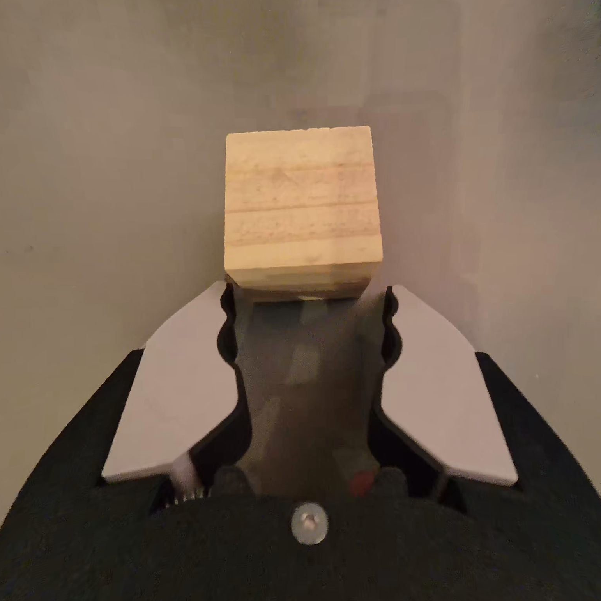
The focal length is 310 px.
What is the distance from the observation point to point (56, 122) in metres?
0.177

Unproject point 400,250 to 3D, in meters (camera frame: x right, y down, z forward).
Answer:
(0.049, -0.024, 0.151)

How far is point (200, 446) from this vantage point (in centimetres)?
6.6

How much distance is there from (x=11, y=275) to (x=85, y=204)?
0.049 meters

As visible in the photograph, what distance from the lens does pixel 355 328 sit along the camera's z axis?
0.474 feet

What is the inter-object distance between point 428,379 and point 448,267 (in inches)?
3.37

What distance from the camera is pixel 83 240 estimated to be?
0.529ft

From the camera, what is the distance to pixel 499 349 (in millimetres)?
138

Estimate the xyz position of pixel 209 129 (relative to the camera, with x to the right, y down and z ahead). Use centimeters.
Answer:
(-4.8, -9.2, 17.2)

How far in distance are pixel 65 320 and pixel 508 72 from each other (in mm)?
263

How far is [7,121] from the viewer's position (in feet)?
0.588

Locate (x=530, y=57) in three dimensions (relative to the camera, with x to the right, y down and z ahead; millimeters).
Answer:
(128, -134, 171)

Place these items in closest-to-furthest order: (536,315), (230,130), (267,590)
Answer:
(267,590) → (536,315) → (230,130)

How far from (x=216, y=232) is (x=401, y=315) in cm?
10.1

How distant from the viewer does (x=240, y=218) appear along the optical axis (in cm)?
10.3

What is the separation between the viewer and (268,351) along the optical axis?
144mm

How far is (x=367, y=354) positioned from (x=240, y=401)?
0.080m

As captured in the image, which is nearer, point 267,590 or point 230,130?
point 267,590

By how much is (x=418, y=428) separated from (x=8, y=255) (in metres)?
0.201

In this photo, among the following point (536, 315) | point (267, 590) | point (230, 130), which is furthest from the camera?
point (230, 130)

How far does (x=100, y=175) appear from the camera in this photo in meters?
0.169

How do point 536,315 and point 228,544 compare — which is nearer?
point 228,544

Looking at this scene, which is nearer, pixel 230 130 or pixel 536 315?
pixel 536 315
